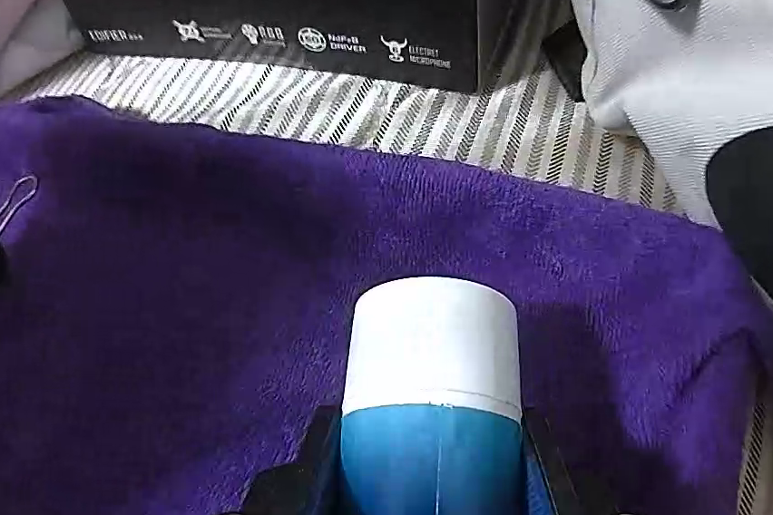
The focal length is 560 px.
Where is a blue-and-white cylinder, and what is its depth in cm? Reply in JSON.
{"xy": [430, 480], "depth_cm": 8.7}
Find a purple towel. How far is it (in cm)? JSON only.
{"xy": [163, 341], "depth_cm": 15.8}
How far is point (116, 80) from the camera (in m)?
0.23
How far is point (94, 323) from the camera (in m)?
0.16
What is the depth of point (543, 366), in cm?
13.8
